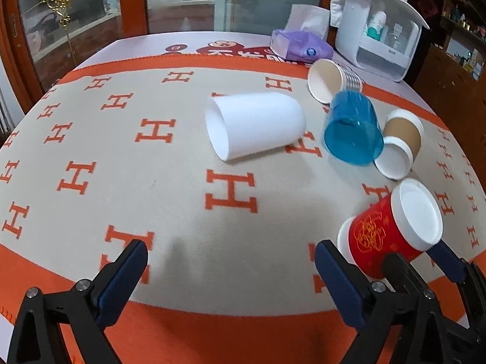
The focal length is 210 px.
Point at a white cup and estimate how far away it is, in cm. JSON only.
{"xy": [257, 129], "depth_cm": 18.1}
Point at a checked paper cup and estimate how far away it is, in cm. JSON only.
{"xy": [331, 85], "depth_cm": 28.0}
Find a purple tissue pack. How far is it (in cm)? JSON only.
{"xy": [301, 48], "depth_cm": 38.5}
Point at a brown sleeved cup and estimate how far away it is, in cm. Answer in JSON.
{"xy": [401, 144], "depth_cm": 17.7}
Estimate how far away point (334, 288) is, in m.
0.083
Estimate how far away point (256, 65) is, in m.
0.370
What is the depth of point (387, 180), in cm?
21.3
